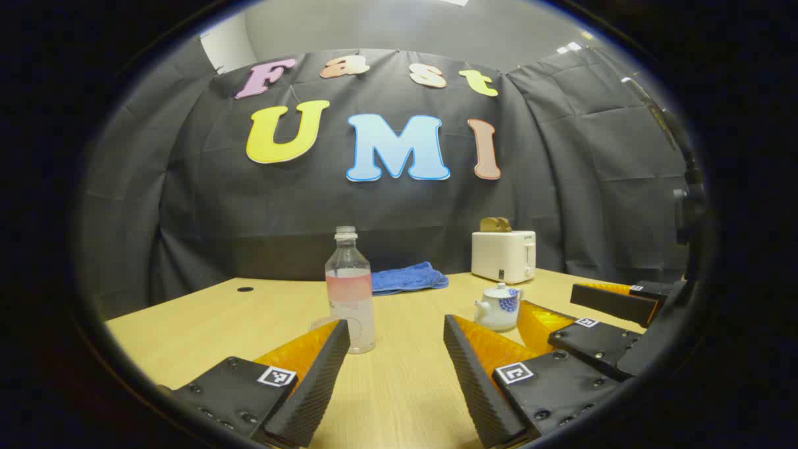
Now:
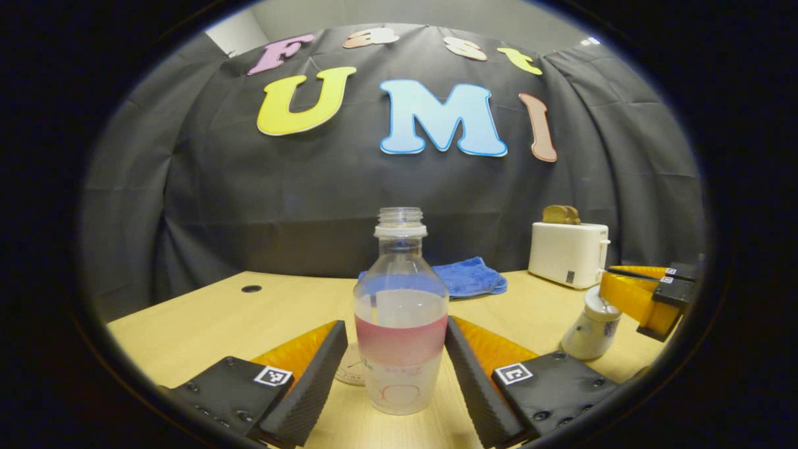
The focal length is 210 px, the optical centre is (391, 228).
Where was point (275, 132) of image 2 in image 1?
[262, 160]
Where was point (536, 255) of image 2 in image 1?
[475, 259]
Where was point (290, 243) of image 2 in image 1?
[274, 253]
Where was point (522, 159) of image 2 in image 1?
[465, 180]
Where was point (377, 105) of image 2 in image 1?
[345, 138]
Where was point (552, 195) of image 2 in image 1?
[493, 208]
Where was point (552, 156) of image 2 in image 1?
[495, 174]
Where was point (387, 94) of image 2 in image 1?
[353, 128]
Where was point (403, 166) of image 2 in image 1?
[364, 190]
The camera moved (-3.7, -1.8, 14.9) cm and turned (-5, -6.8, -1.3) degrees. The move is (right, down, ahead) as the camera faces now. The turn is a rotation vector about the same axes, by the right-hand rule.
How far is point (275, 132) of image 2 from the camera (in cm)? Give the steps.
Match in image 1: (262, 160)
Lens distortion: too large to triangulate
Estimated depth: about 53.0 cm
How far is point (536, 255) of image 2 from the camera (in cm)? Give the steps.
Match in image 1: (475, 259)
Lens distortion: too large to triangulate
Estimated depth: about 48.7 cm
